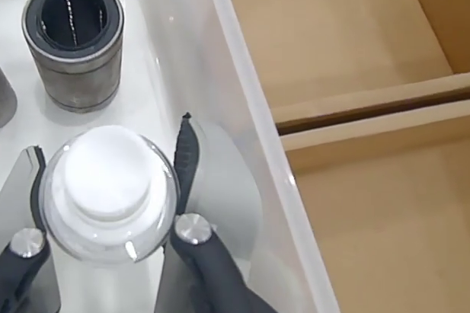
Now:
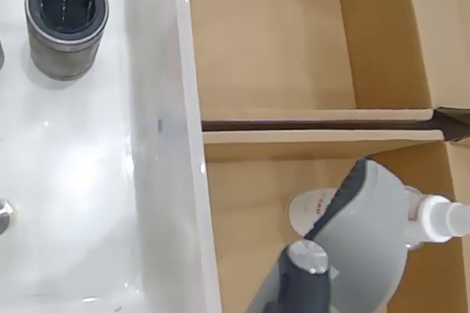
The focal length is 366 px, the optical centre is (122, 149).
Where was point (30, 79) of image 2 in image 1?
[49, 118]
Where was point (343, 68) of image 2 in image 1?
[423, 34]
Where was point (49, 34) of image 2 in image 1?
[57, 55]
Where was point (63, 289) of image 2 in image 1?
out of view
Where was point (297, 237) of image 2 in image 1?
[422, 255]
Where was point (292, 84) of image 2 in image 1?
[365, 65]
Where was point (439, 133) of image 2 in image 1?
out of view
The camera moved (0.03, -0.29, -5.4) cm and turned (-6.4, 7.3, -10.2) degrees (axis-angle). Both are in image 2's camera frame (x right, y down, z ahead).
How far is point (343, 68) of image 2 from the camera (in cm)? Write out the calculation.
In image 1: (423, 34)
Lens distortion: too large to triangulate
Estimated depth: about 33.4 cm
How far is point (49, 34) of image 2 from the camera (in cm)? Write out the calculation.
In image 1: (57, 55)
Lens distortion: small
With the camera's turn undone = (57, 55) rotated by (6.4, -7.3, 10.2) degrees = (27, -9)
Shift in y = -9 - 34 = -43 px
Pixels from centre = -9 - 149 = -158 px
Depth = (focal length * move down - pixels from centre * move ahead) / shift = (366 * (-0.29) - (-158) * (-5.4)) / (-43) = (-106.14 - 853.2) / (-43) = -959.34 / (-43) = 22.3 cm
